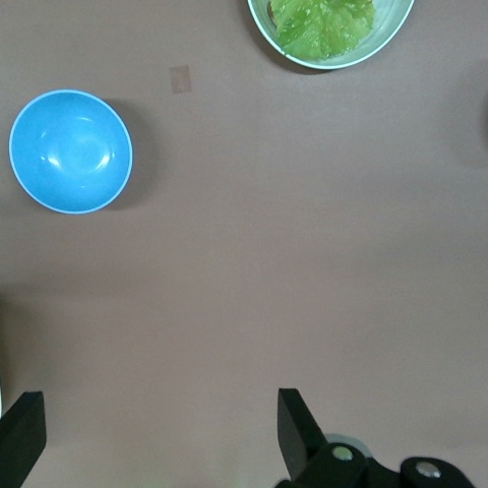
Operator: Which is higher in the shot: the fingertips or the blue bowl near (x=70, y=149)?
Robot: The blue bowl near (x=70, y=149).
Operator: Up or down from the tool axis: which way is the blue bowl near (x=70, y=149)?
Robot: Up.
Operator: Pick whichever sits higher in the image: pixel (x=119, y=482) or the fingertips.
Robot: The fingertips.
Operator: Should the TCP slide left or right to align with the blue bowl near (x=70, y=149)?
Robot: Left.
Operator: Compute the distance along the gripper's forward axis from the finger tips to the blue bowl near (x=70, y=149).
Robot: 32.0 centimetres.
